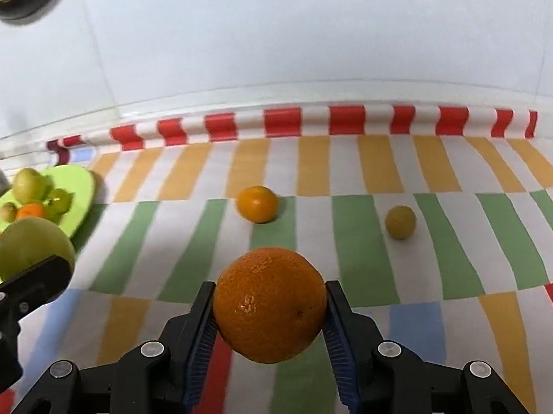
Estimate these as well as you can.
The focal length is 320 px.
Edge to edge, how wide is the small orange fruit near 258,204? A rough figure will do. ~4cm
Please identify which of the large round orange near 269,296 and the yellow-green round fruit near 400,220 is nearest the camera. the large round orange
